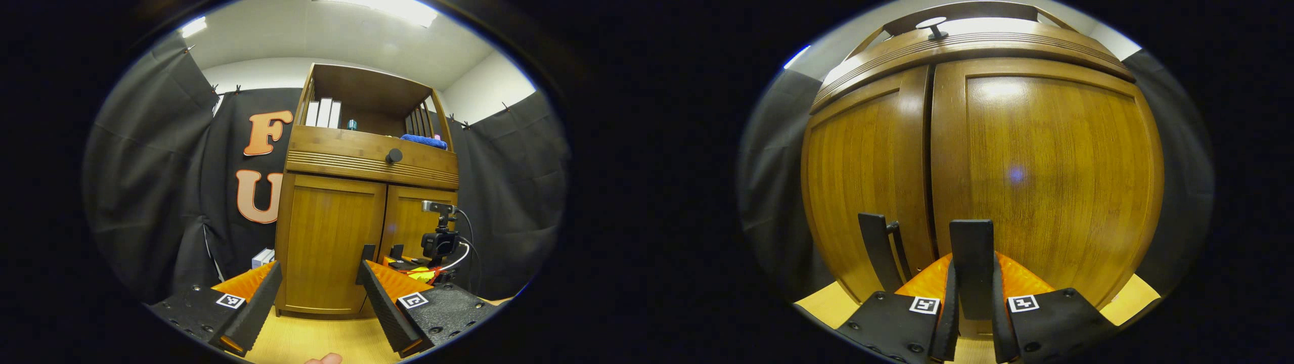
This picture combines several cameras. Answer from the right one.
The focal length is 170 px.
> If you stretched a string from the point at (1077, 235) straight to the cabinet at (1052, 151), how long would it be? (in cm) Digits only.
9.1
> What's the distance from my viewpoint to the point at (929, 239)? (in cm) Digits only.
14.0
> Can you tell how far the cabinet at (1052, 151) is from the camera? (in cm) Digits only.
12.0
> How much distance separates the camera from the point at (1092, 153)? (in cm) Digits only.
11.3
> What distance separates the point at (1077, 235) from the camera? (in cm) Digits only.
12.0
